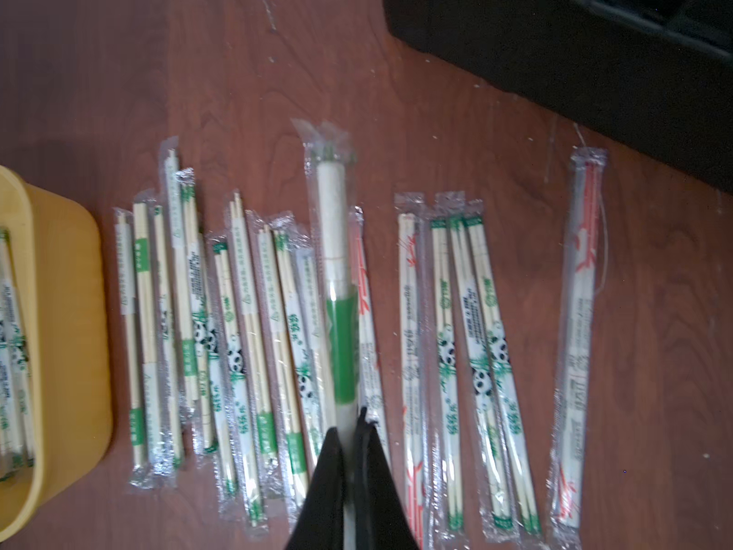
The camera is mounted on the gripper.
Tell me the distance from the camera to the counter @ (691,333). Round it. Don't use digits. Answer: Eight inches.
how about pixel (368,349), is it farther than 20 inches from the camera
Return a boolean. Answer: False
Tell me the distance from the viewpoint to pixel (544,185). Round it. Don't use digits. Answer: Nine inches.
distance from camera to pixel (265,367)? Round it. Don't use digits. Answer: Nine inches.
Are the camera and pixel (464,165) less than 4 inches apart? Return a boolean. Answer: False
How far is the counter @ (691,333) away from pixel (698,181)? Round it. Don't use digits. Answer: Four inches.
Is pixel (519,438) nearer than 4 inches to the camera or not? Return a boolean. Answer: False
Is distance camera to pixel (698,181) smaller than 4.1 inches? Return a boolean. Answer: False
